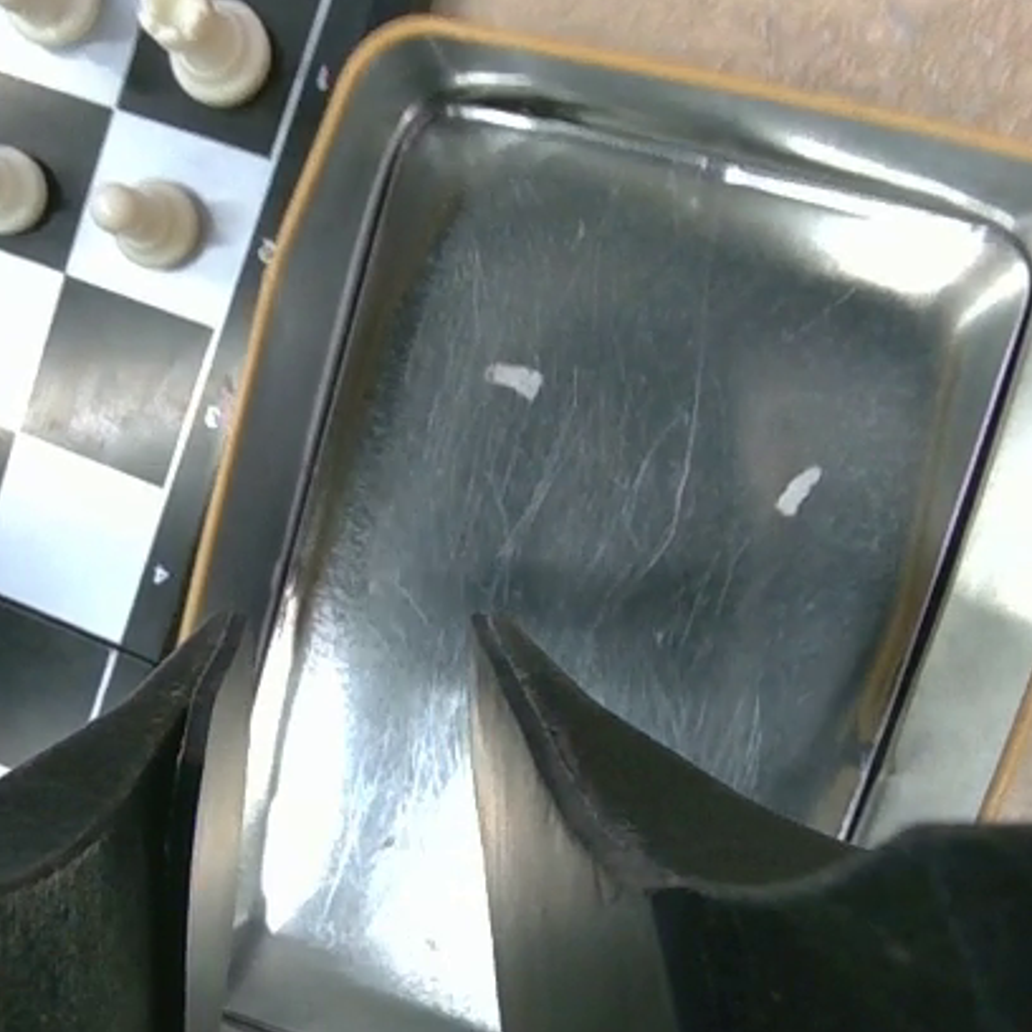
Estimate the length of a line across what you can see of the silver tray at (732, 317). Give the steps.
Actual span ~ 13.5 cm
Opposite edges: (218, 494), (1031, 697)
Apparent span = sqrt((1031 - 218)**2 + (697 - 494)**2) = 838 px
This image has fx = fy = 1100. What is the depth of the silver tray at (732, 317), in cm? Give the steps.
Distance = focal length * actual span / apparent span = 1100 * 13.5 / 838 = 17.7 cm
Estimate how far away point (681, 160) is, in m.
0.20
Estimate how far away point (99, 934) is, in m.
0.07
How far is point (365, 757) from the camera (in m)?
0.22
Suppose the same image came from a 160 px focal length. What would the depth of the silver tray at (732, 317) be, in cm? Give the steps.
Distance = focal length * actual span / apparent span = 160 * 13.5 / 838 = 2.6 cm
